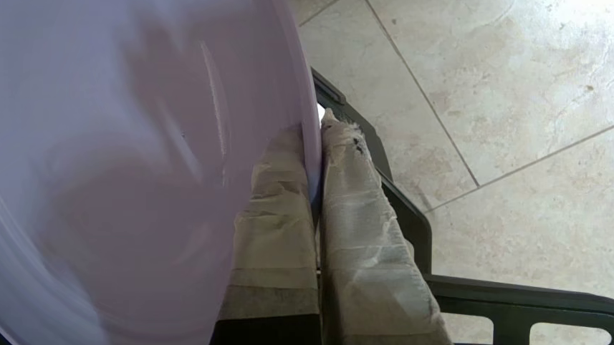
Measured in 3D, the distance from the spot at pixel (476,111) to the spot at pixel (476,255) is 21.6 centimeters.
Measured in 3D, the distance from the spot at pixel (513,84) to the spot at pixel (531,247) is 23.4 centimeters.
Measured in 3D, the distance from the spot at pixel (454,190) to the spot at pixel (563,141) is 15.1 centimeters.
